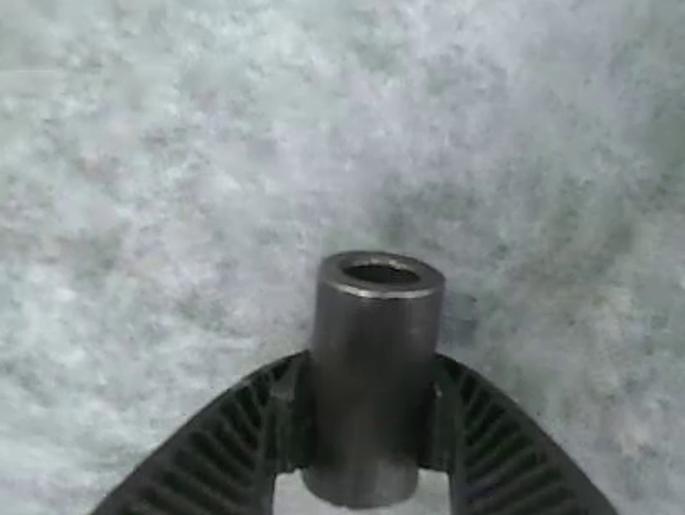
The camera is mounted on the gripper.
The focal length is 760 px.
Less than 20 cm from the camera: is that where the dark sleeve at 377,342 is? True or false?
True

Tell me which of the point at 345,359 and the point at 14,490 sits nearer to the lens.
The point at 345,359

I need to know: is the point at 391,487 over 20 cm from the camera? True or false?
False

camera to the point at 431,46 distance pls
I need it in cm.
11.6 cm

